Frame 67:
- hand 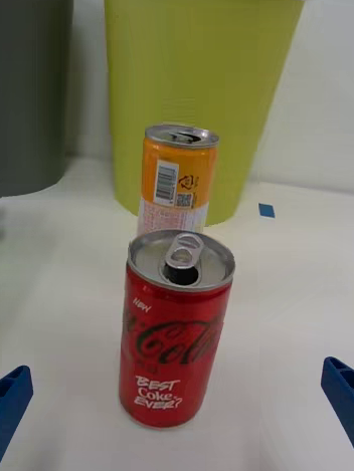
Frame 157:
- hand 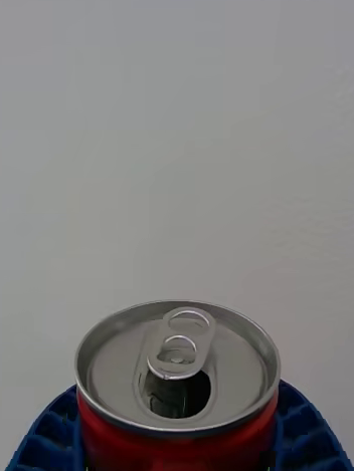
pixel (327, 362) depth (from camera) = 29.5 centimetres
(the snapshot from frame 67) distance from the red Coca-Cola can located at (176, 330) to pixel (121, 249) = 22.0 centimetres
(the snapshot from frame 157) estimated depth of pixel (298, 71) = 25.3 centimetres
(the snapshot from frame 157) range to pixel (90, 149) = 31.2 centimetres
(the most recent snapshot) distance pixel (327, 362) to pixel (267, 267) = 8.8 centimetres
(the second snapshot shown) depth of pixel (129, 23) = 27.9 centimetres
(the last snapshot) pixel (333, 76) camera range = 24.7 centimetres
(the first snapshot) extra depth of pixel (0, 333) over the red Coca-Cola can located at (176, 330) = 9.4 centimetres
